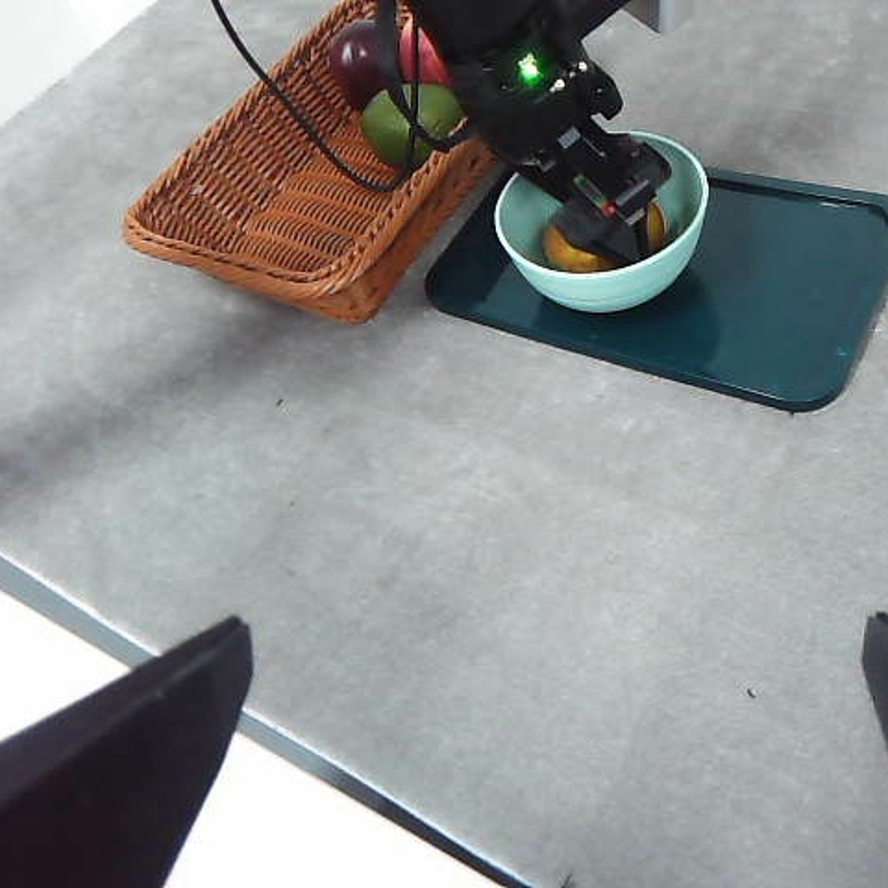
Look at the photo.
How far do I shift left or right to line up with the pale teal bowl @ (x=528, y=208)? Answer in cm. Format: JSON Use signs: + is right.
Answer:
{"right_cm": -1.7}
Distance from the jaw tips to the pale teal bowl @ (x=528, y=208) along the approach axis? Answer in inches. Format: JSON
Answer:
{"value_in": 15.6}
